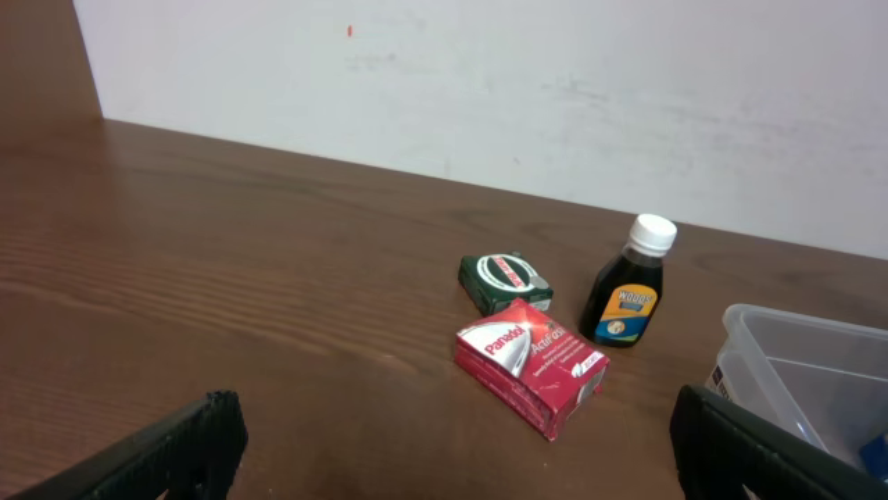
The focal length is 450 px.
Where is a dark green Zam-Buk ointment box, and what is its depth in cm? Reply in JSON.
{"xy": [501, 279], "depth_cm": 38.8}
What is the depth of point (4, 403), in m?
0.26
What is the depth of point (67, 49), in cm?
56.5
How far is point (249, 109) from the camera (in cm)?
60.1
